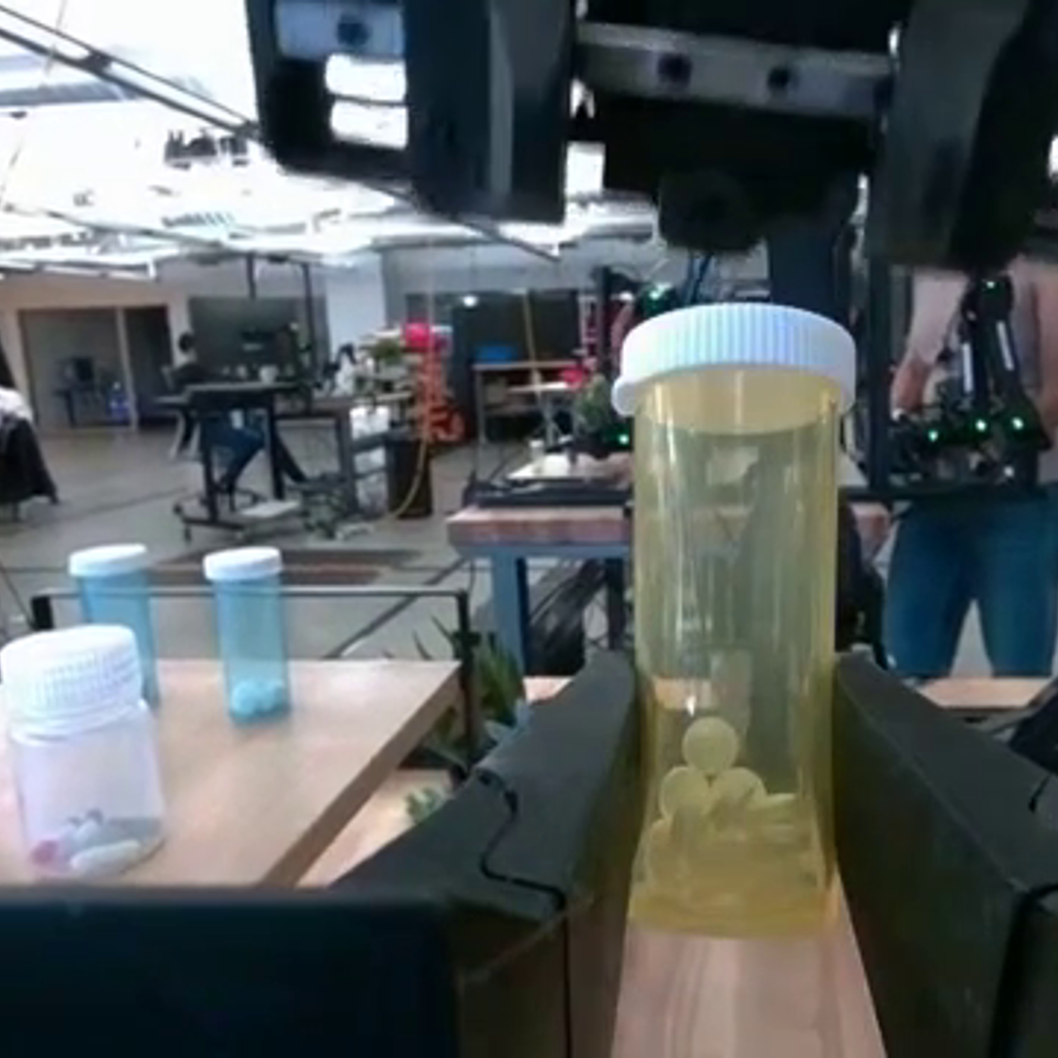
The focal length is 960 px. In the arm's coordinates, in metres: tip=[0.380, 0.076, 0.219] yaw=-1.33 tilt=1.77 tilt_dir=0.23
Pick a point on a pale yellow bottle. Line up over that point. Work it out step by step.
Pale yellow bottle: pixel (733, 386)
Where the gripper would land: (747, 703)
Offset right in the image ~ 0.000 m
Offset up in the image ~ -0.002 m
Image right, in the arm's axes = (cos(yaw), sin(yaw)) = (cos(-1.33), sin(-1.33)) = (0.238, -0.971)
Image up, in the arm's axes = (-sin(yaw), cos(yaw)) = (0.971, 0.238)
Move = offset right * image right + offset up * image up = 0.000 * (0.238, -0.971) + (-0.002) * (0.971, 0.238) = (-0.002, 0.000) m
Goal = tip + move = (0.380, 0.076) + (-0.002, 0.000) = (0.378, 0.076) m
Length of the move = sqrt((-0.002)**2 + 0.000**2) = 0.002 m
Lined up already (within 0.02 m)? 0.002 < 0.02, so yes
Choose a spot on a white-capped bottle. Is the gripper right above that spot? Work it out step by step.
White-capped bottle: pixel (86, 768)
Where the gripper would land: (747, 703)
Offset right in the image ~ -0.171 m
Offset up in the image ~ 0.140 m (measured in the arm's xy plane; from this camera angle, the point appears below the landing spot)
Image right, in the arm's axes = (cos(yaw), sin(yaw)) = (cos(-1.33), sin(-1.33)) = (0.238, -0.971)
Image up, in the arm's axes = (-sin(yaw), cos(yaw)) = (0.971, 0.238)
Move = offset right * image right + offset up * image up = -0.171 * (0.238, -0.971) + 0.140 * (0.971, 0.238) = (0.095, 0.199) m
Goal = tip + move = (0.380, 0.076) + (0.095, 0.199) = (0.475, 0.275) m
Length of the move = sqrt(0.095**2 + 0.199**2) = 0.221 m
Lined up (within 0.02 m)? 0.221 >= 0.02, so no
